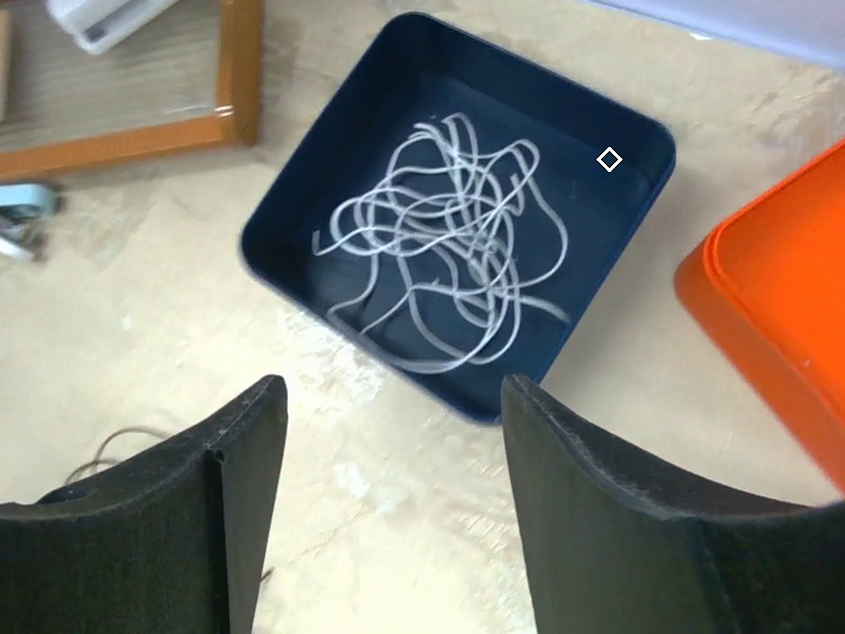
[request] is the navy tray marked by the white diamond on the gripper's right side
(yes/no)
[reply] Yes
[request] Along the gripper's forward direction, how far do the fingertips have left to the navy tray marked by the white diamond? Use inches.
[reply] 8.6 inches
